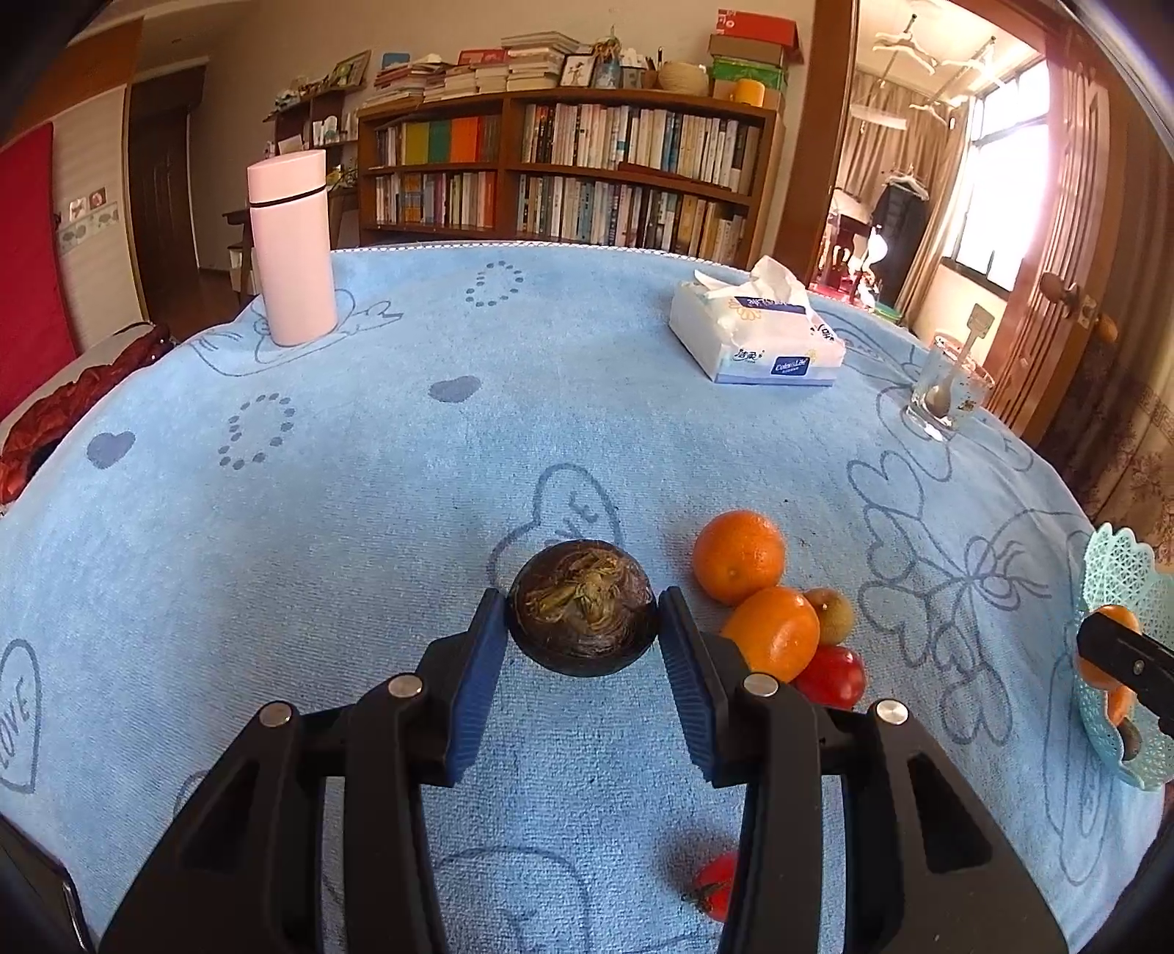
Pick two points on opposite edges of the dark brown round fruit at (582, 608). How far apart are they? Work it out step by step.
Real size ≈ 3.7 cm
Edges: (582, 540), (582, 676)
Size in the image = 676 − 540 = 136 px
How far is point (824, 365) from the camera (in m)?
0.315
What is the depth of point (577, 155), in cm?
111.3
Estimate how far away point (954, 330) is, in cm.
253.2
